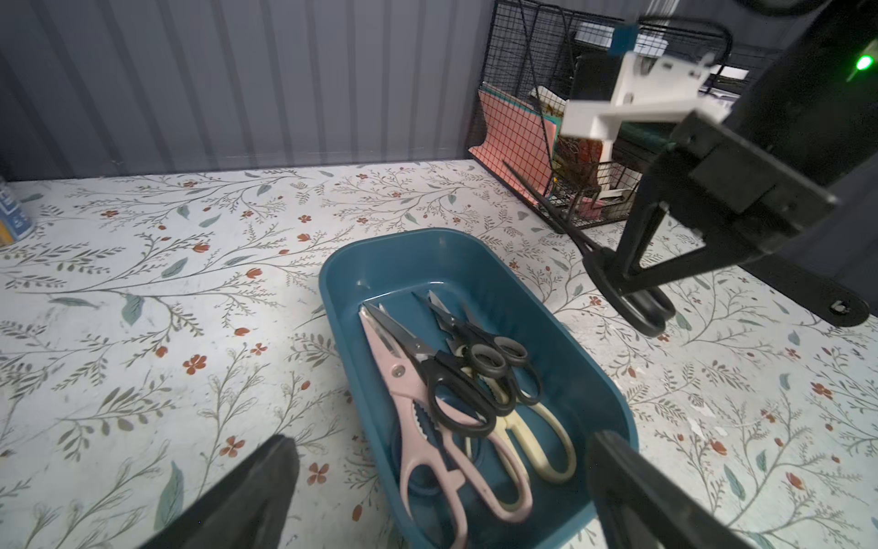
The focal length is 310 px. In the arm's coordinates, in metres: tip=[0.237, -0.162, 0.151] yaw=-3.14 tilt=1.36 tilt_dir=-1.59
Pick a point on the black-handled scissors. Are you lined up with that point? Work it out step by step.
Black-handled scissors: pixel (437, 364)
Spot straight below the gripper: (420, 524)
Offset right in the image ≈ 0.011 m
Offset up in the image ≈ 0.107 m
Image right, in the arm's axes = (cos(yaw), sin(yaw)) = (cos(-3.14), sin(-3.14)) = (-1.000, -0.002)
Image up, in the arm's axes = (-sin(yaw), cos(yaw)) = (0.002, -1.000)
Move = offset right · image right + offset up · image up = 0.011 · (-1.000, -0.002) + 0.107 · (0.002, -1.000) = (-0.011, -0.107) m
Goal = tip + move = (0.237, -0.162) + (-0.011, -0.107) = (0.226, -0.269) m
Distance to move = √((-0.011)² + (-0.107)²) = 0.108 m
Lined up (within 0.02 m)? 0.108 ≥ 0.02, so no
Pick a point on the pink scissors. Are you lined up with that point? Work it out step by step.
Pink scissors: pixel (407, 387)
Spot straight below the gripper: (420, 524)
Offset right in the image ≈ -0.012 m
Offset up in the image ≈ 0.091 m
Image right, in the arm's axes = (cos(yaw), sin(yaw)) = (cos(-3.14), sin(-3.14)) = (-1.000, -0.002)
Image up, in the arm's axes = (-sin(yaw), cos(yaw)) = (0.002, -1.000)
Move = offset right · image right + offset up · image up = -0.012 · (-1.000, -0.002) + 0.091 · (0.002, -1.000) = (0.012, -0.091) m
Goal = tip + move = (0.237, -0.162) + (0.012, -0.091) = (0.249, -0.253) m
Distance to move = √(0.012² + (-0.091)²) = 0.092 m
Lined up (within 0.02 m)? 0.092 ≥ 0.02, so no
